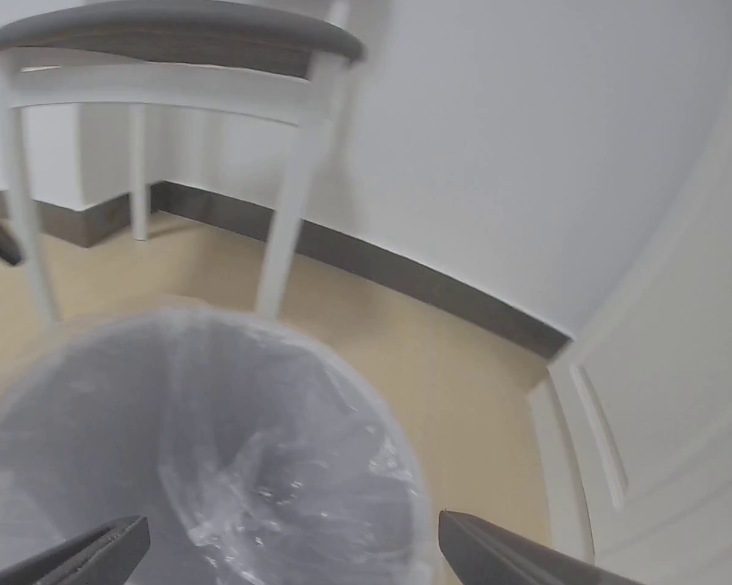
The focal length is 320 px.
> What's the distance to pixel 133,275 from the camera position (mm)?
536 millimeters
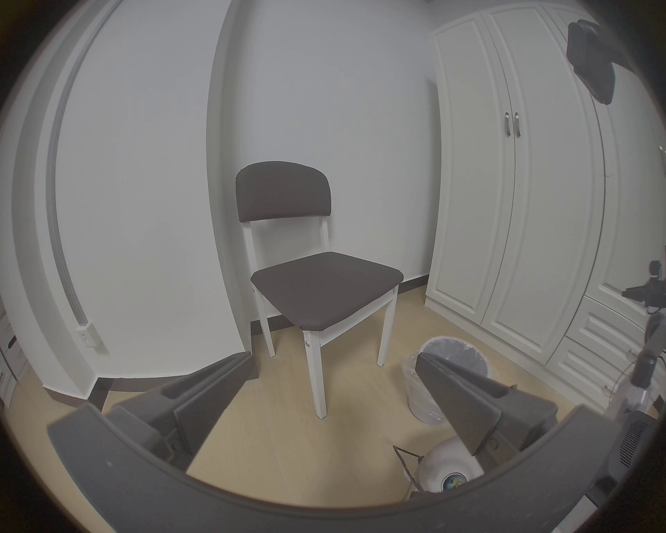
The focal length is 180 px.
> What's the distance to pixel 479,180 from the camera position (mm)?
634 millimeters
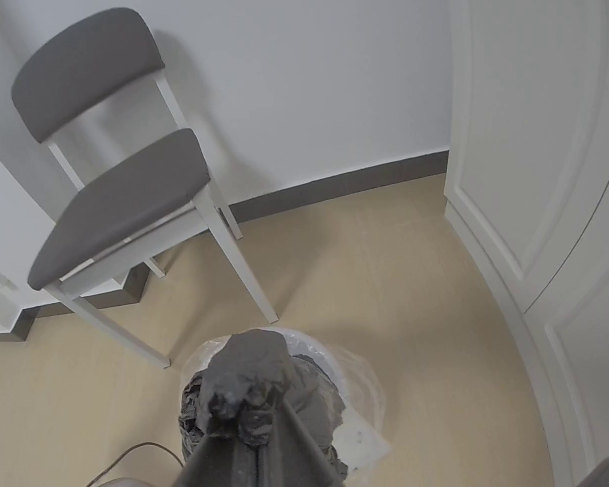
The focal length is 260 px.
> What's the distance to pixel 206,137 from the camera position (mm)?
727 millimeters
